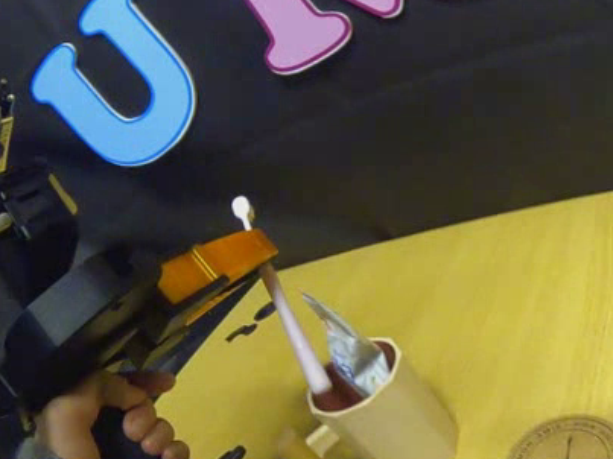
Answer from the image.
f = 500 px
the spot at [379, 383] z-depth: 12.3 inches
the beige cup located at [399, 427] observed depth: 11.2 inches
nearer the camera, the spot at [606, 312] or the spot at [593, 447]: the spot at [593, 447]
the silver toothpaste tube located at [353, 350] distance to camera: 12.3 inches
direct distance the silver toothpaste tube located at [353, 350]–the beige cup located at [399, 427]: 2.6 inches
